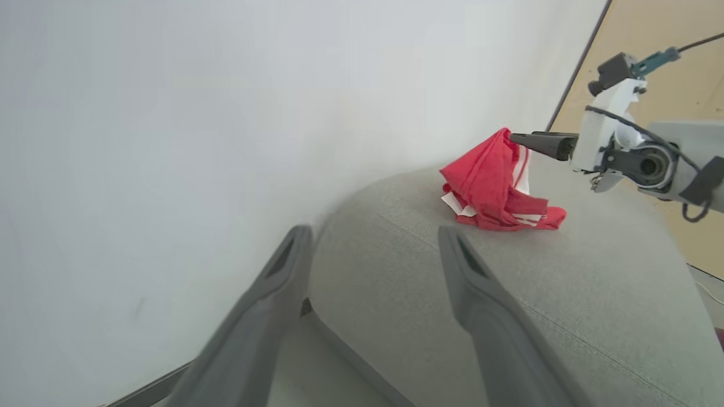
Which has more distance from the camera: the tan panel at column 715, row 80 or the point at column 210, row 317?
the tan panel at column 715, row 80
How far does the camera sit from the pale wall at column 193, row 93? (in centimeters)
32.3 centimeters
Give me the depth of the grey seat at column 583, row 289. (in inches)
14.6 inches
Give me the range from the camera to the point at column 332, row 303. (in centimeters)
53.3 centimeters
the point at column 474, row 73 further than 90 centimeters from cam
no
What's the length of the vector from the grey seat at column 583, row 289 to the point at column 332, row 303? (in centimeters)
35.8 centimeters
